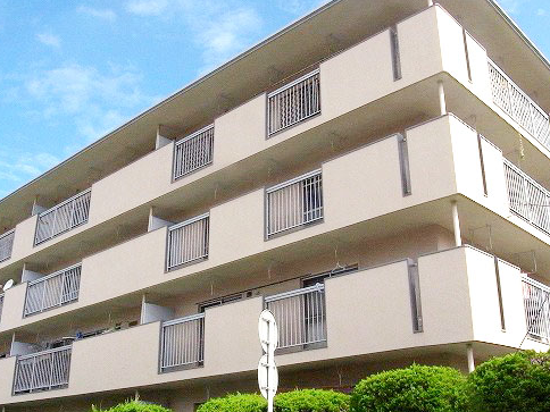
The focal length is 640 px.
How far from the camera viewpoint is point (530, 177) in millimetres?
13066

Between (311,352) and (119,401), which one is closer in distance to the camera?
(311,352)

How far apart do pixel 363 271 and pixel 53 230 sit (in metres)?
13.3

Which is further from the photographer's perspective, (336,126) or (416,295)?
(336,126)

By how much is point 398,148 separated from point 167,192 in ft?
23.8

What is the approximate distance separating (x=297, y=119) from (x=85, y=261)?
8146mm

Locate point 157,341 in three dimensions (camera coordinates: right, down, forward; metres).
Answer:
(-2.71, 3.15, 15.09)

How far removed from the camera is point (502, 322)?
10.2 metres

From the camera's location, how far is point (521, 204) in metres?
12.4

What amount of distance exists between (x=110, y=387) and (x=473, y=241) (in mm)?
9441

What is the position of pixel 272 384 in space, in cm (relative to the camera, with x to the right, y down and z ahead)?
(-3, 213, 763)

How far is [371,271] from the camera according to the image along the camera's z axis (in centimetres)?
1097

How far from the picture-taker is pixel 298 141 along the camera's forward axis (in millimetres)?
13821

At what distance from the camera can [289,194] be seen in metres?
13.4

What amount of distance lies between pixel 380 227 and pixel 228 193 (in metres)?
5.38

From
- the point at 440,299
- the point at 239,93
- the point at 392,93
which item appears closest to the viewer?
the point at 440,299

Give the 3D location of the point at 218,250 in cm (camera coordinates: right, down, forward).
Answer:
(-123, 99, 1438)

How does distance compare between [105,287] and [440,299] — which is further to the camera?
[105,287]

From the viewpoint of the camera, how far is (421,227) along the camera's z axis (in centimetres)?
1190

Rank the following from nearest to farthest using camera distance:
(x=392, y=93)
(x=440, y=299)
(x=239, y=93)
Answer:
1. (x=440, y=299)
2. (x=392, y=93)
3. (x=239, y=93)

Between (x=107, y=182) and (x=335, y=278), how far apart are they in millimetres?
9700

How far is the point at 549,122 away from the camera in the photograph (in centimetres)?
1497

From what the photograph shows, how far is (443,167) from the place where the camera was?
34.9 feet
